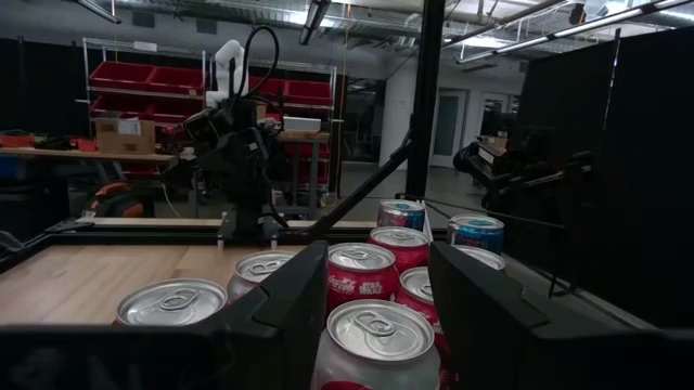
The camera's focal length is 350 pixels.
Tell me which of the spot at (x=548, y=66) and the spot at (x=145, y=275) sits nearer to the lens.
spot at (x=145, y=275)
Tell me how far into the scene the spot at (x=21, y=65) sits, measured from the camera. Use m.
3.49
Of the spot at (x=297, y=33) and the spot at (x=102, y=73), which lies nearer to the camera?
spot at (x=102, y=73)
